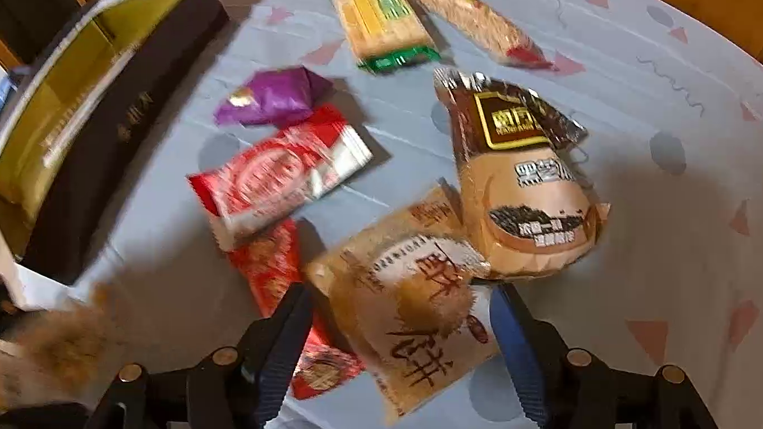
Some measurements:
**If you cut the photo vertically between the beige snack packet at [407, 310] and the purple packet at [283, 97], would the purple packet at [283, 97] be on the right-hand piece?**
No

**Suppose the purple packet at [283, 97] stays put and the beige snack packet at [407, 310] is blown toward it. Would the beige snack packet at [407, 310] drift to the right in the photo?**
No

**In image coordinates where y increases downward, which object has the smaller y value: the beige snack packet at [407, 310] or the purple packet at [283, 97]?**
The purple packet

